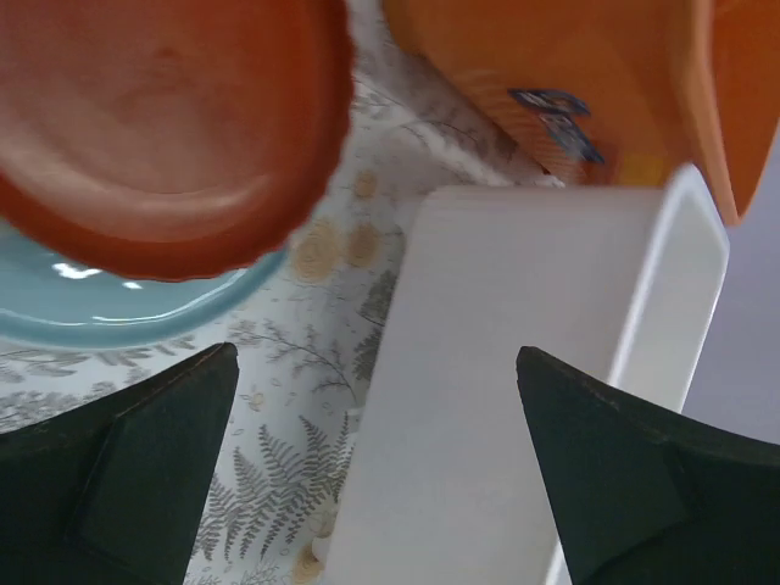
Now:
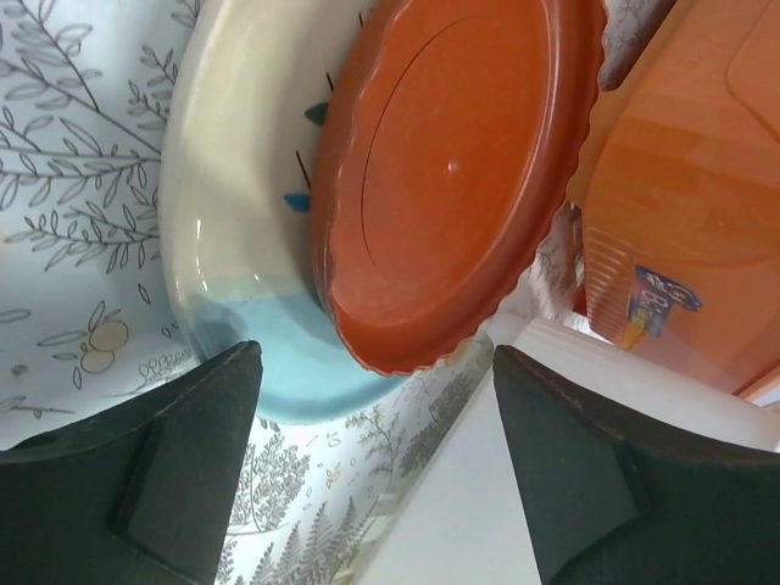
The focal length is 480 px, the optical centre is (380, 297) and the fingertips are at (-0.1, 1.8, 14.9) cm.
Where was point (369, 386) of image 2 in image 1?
[216, 301]
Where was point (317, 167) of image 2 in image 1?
out of view
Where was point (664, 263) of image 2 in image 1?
[523, 76]
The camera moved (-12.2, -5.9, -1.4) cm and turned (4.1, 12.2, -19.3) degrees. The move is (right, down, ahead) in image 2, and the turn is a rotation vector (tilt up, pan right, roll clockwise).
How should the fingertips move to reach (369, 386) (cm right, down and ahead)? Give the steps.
Same point in image 1: (216, 301)
Lens distortion: small
Without the rotation = (216, 301) rotated by (-4.1, -12.2, 19.3) degrees = (96, 259)
Disparity in x = 96 − 369 = -273 px
Pixels from centre = 96 − 380 = -284 px
Depth = (focal length × move right − pixels from centre × move ahead) / disparity = (480 × (-12.2) − (-284) × (-1.4)) / (-273) = (-5856 − 397.6) / (-273) = -6253.6 / (-273) = 22.9 cm
Right of the camera = (x − centre x) × depth / focal length = (369 − 380) × 22.9 / 480 = -0.5 cm
Down from the camera = (y − centre y) × depth / focal length = (386 − 297) × 22.9 / 480 = 4.2 cm
Offset = (right, down, depth) − fingertips = (-0.5, 4.2, 22.9) − (-0.1, 1.8, 14.9) = (-0.4, 2.4, 8.0) cm
Would closing now pinch that exact spot? no
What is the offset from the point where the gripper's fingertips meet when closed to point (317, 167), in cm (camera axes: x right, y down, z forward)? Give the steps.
Same point in image 1: out of view, so can't triangulate
Estimated depth ≈ 13.0 cm
Right of the camera = (x − centre x) × depth / focal length = (317 − 380) × 13.0 / 480 = -1.7 cm
Down from the camera = (y − centre y) × depth / focal length = (167 − 297) × 13.0 / 480 = -3.5 cm
Offset = (right, down, depth) − fingertips = (-1.7, -3.5, 13.0) − (-0.1, 1.8, 14.9) = (-1.6, -5.3, -1.9) cm
Would closing now pinch that exact spot? no
